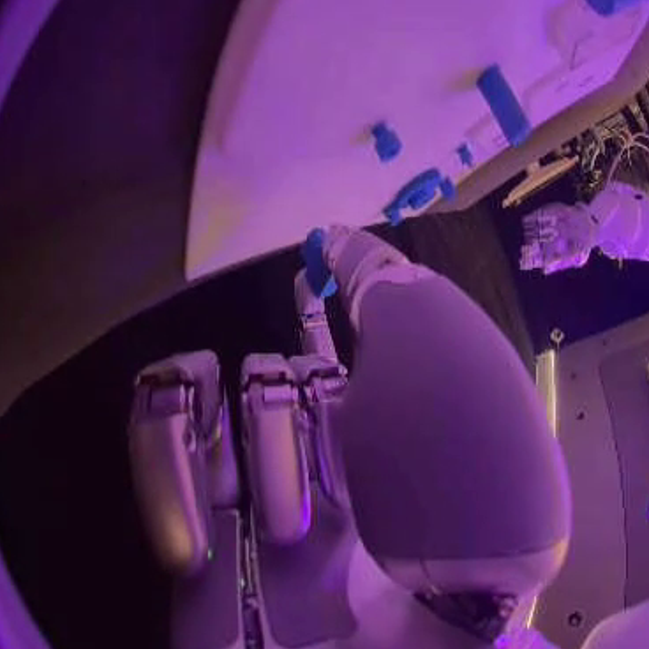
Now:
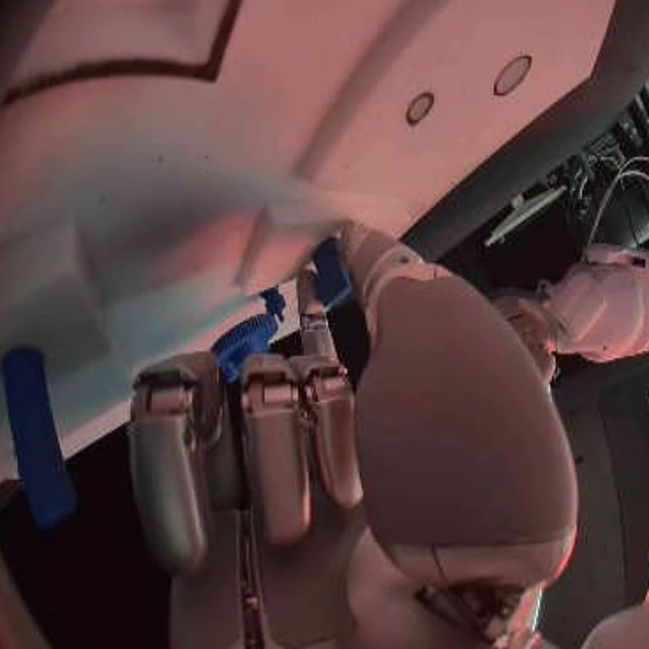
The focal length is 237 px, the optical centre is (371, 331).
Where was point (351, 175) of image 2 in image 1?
[534, 101]
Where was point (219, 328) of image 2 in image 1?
[427, 163]
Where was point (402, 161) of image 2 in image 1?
[542, 103]
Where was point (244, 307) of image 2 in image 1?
[445, 154]
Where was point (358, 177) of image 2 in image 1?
[534, 103]
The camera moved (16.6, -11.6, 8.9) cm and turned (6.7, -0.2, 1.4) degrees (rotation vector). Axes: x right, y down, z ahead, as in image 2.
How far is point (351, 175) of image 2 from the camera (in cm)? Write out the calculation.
In image 1: (534, 101)
Lens distortion: too large to triangulate
Depth ≈ 8.9 cm
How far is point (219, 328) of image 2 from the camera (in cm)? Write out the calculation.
In image 1: (427, 163)
Lens distortion: too large to triangulate
Depth ≈ 15.0 cm
